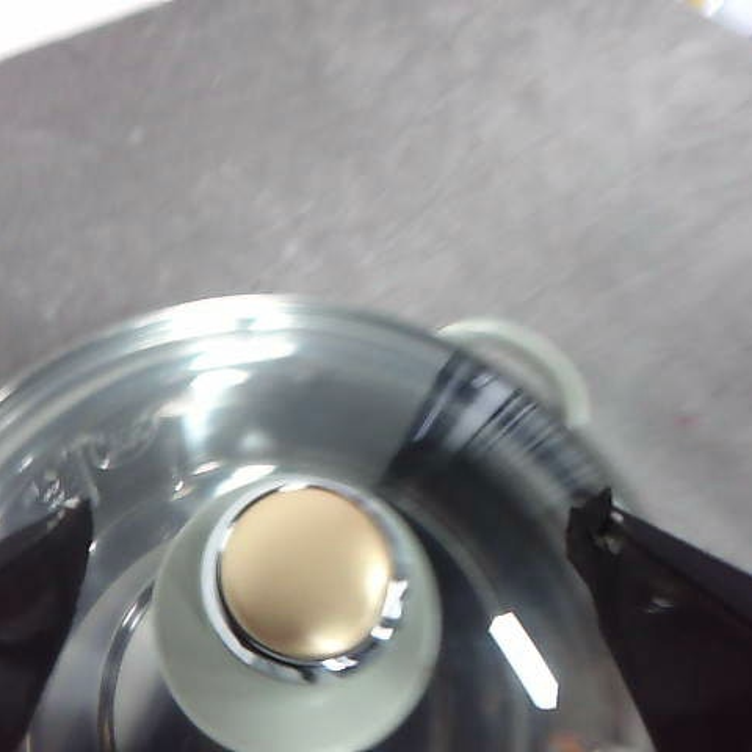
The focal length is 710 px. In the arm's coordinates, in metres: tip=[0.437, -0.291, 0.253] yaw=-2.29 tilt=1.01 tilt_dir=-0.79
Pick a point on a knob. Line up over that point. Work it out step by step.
Knob: pixel (303, 577)
Where the gripper would land: (320, 587)
Offset right in the picture ~ -0.003 m
Offset up in the picture ~ 0.002 m
Picture right, in the arm's axes = (cos(yaw), sin(yaw)) = (cos(-2.29), sin(-2.29)) = (-0.659, -0.752)
Picture up, in the arm's axes = (-sin(yaw), cos(yaw)) = (0.752, -0.659)
Move = offset right * picture right + offset up * picture up = -0.003 * (-0.659, -0.752) + 0.002 * (0.752, -0.659) = (0.003, 0.001) m
Target = tip + move = (0.437, -0.291) + (0.003, 0.001) = (0.440, -0.290) m
Length of the move = sqrt(0.003**2 + 0.001**2) = 0.003 m
Lined up before moving (within 0.02 m)? 0.003 < 0.02, so yes
